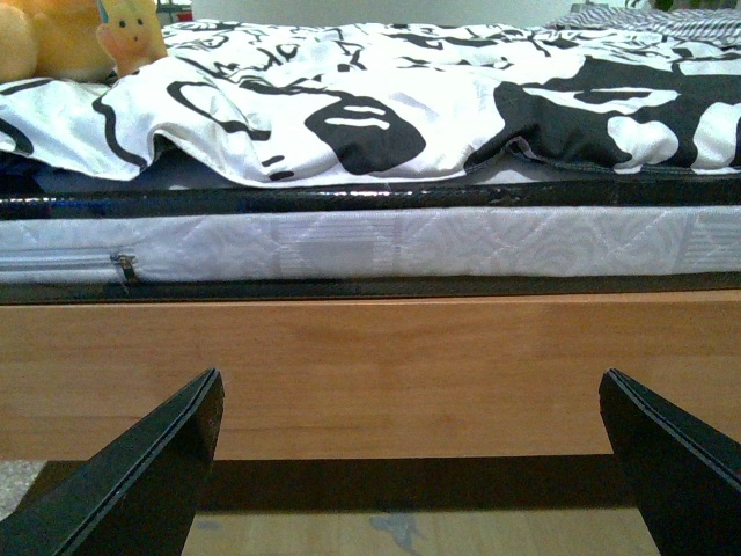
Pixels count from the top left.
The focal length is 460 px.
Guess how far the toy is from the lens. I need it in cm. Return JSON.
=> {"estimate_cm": 34.3}
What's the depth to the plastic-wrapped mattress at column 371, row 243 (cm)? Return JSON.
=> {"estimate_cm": 31.0}
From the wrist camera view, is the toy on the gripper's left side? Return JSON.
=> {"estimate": true}
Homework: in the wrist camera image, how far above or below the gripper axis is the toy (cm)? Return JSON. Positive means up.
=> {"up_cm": 5.9}
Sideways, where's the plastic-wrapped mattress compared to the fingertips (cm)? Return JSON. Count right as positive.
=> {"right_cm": -0.8}
